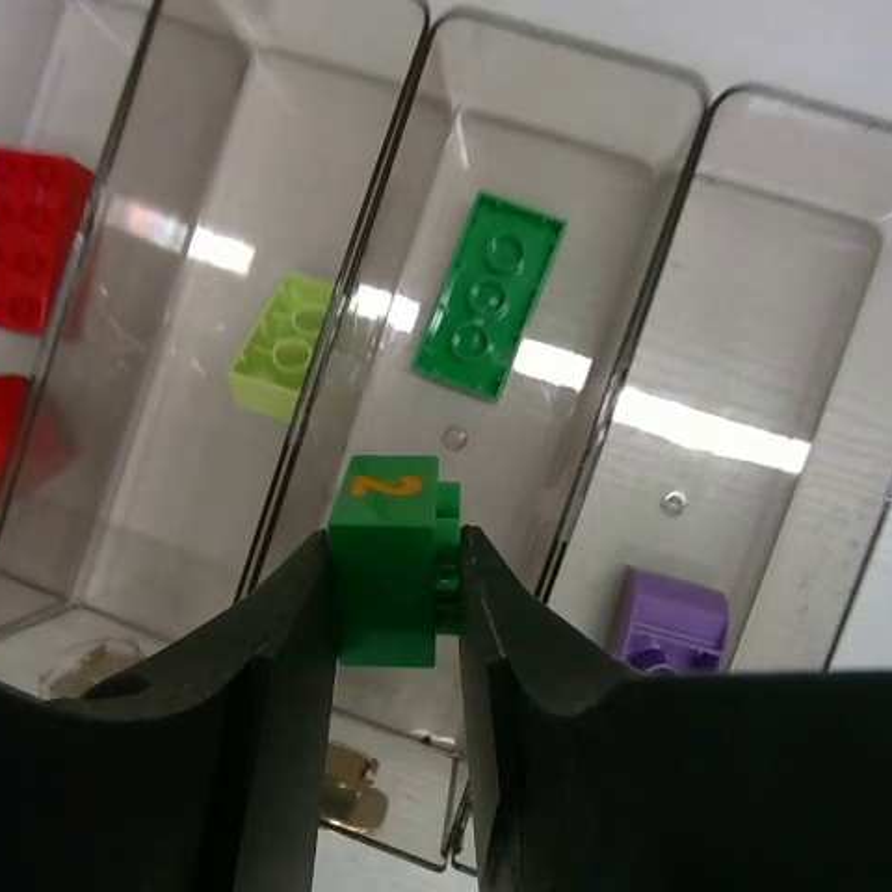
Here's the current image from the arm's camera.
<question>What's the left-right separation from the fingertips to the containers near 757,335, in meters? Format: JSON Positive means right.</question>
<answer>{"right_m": 0.119}</answer>
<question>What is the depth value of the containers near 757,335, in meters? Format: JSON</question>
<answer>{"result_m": 0.249}</answer>
